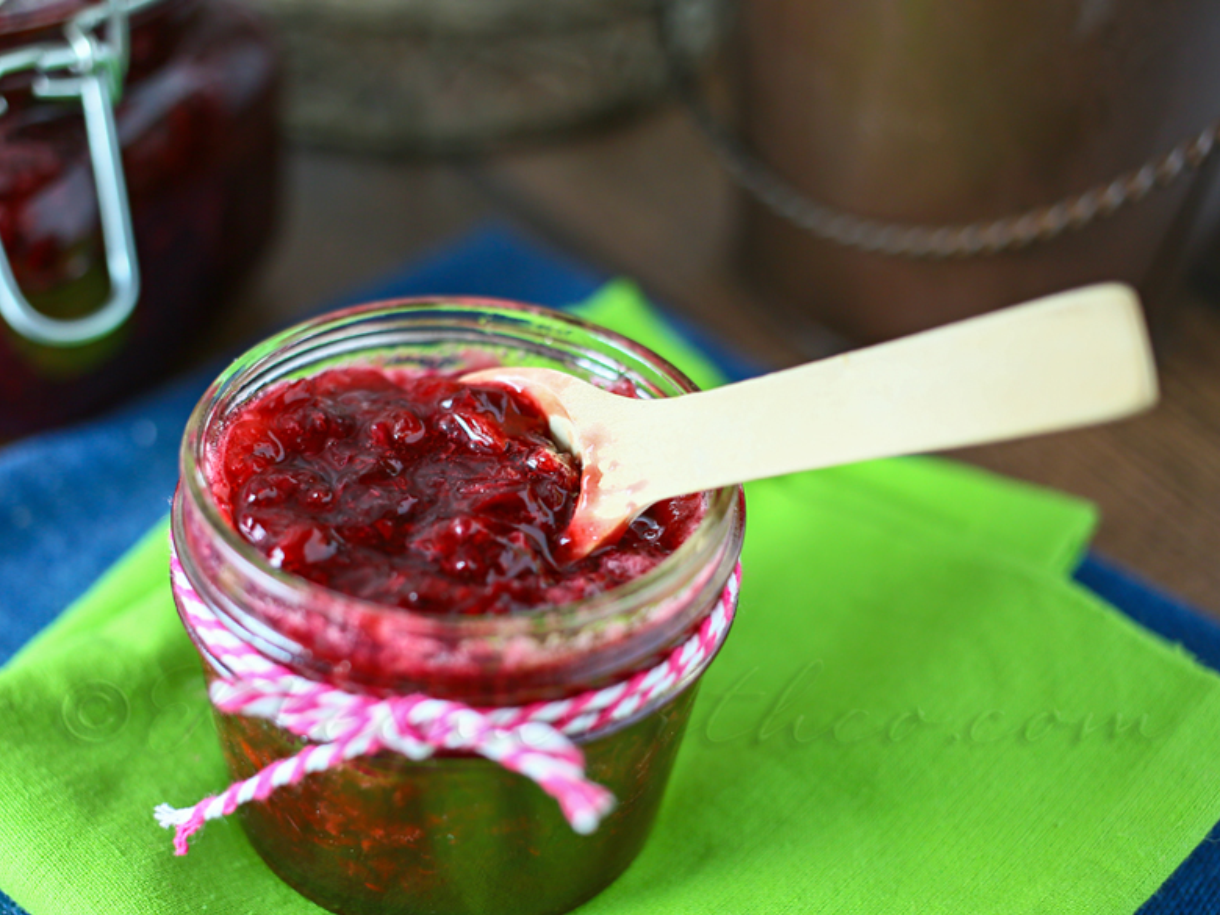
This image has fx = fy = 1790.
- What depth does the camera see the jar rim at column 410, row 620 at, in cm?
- 21.3 centimetres.
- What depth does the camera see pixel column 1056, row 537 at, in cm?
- 32.0 centimetres.
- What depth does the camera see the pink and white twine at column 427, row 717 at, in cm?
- 21.6 centimetres.
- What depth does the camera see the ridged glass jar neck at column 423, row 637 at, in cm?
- 21.5 centimetres.
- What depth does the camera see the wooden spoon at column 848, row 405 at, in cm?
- 22.3 centimetres.
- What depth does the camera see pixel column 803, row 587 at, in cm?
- 30.6 centimetres.
